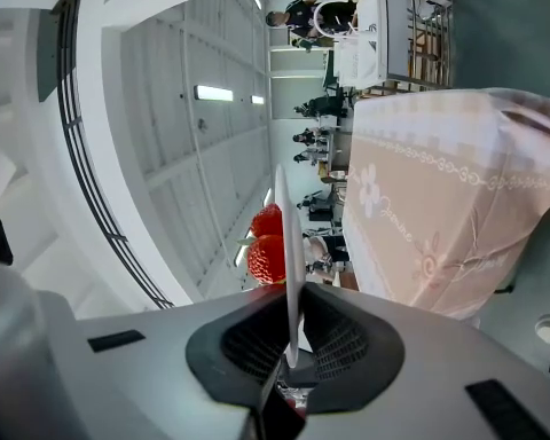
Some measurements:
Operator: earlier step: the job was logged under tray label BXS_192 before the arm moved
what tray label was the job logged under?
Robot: the job was logged under tray label BXS_192.
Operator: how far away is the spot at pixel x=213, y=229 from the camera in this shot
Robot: roughly 3.20 m
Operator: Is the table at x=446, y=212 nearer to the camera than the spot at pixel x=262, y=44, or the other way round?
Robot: the table at x=446, y=212
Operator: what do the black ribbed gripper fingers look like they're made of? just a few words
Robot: plastic or rubber
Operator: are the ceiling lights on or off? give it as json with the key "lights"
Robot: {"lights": "on"}
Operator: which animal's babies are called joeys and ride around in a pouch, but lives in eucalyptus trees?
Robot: the koala
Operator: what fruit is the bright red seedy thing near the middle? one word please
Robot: strawberry
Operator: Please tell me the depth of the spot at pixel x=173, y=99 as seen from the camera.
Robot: roughly 1.84 m
